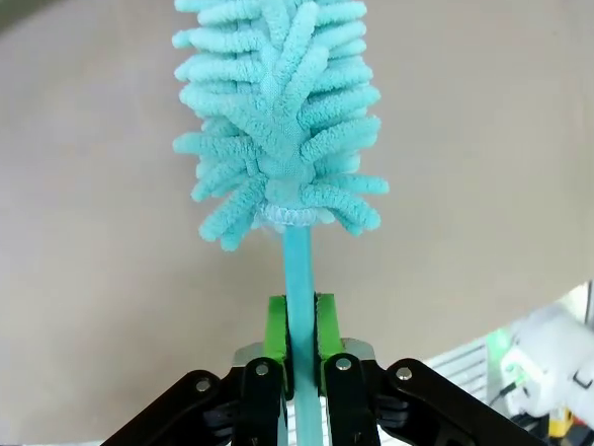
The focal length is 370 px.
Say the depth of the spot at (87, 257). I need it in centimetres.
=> 26.7 cm.
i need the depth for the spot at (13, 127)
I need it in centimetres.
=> 23.5 cm.
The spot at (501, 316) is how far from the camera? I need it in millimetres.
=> 334 mm.
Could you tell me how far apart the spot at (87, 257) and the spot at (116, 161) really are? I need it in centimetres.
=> 8.3 cm.
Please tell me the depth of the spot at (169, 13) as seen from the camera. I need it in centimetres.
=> 23.7 cm.
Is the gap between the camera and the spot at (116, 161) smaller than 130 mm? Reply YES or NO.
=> NO.
